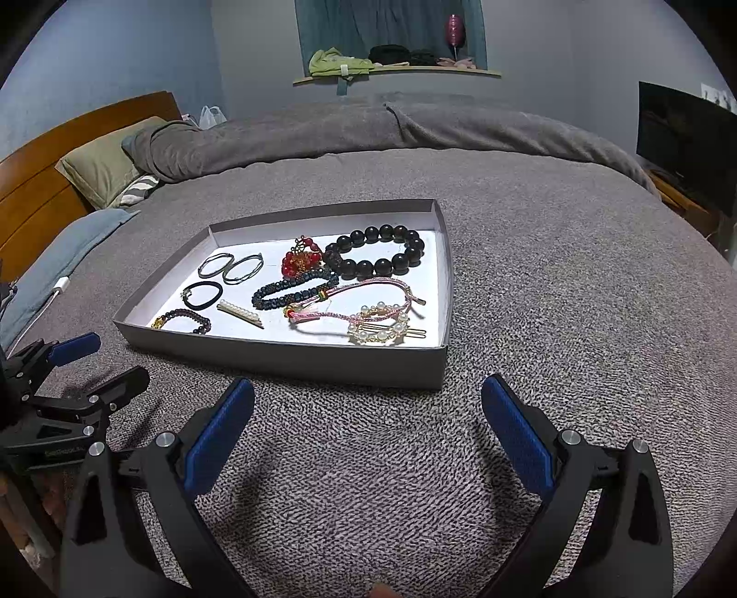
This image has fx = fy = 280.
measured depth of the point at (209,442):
6.8 centimeters.
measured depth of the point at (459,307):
19.3 centimeters.
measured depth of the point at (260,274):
27.0 centimeters.
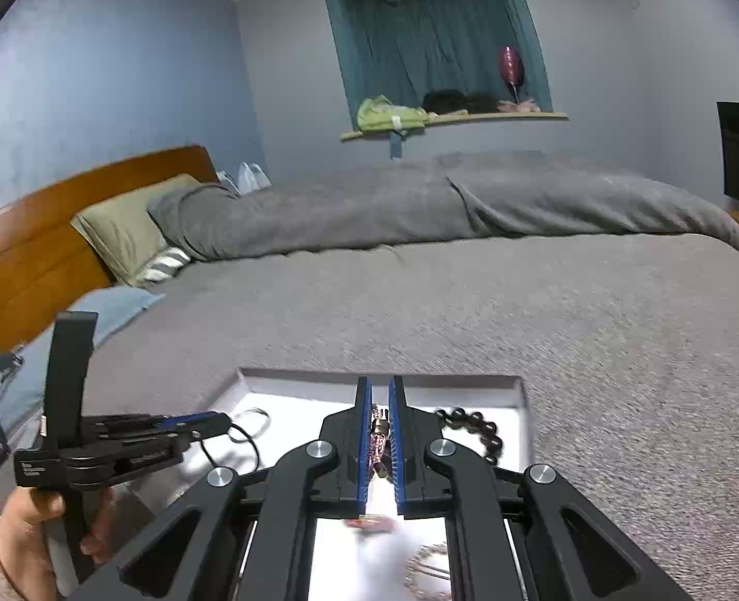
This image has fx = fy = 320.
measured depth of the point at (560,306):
34.4 centimeters.
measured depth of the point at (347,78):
189.1 centimeters.
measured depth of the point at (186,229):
98.7 centimeters.
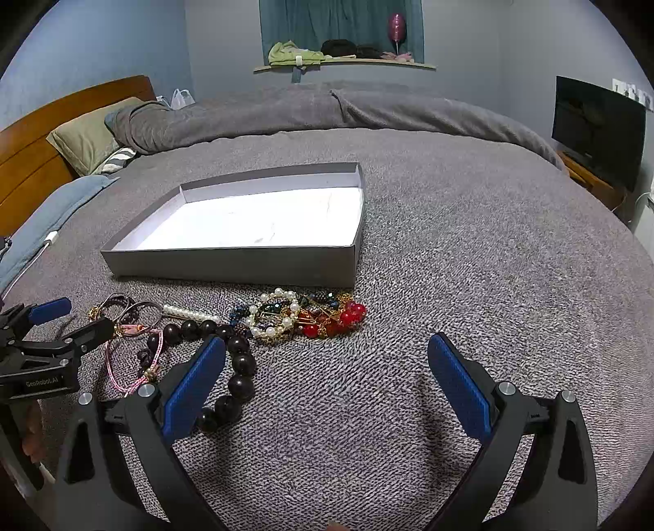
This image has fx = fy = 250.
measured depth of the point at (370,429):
10.7 centimeters.
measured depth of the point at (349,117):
64.5 centimeters.
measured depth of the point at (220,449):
9.9 centimeters.
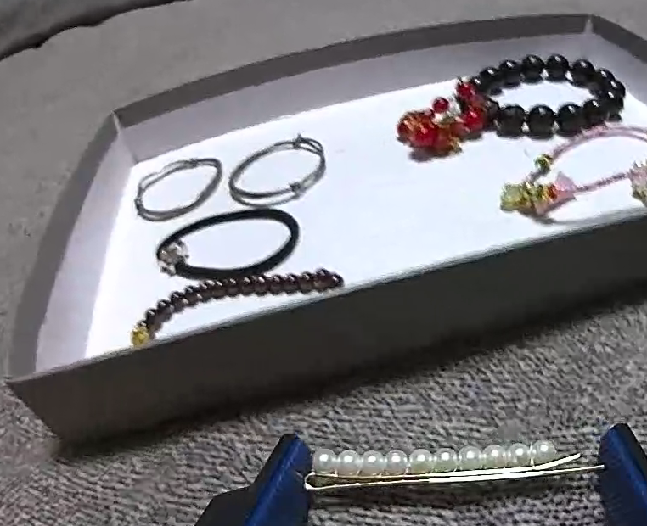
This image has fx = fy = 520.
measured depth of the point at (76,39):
57.9 centimeters.
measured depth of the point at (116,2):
62.7 centimeters.
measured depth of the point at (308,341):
13.3 centimeters.
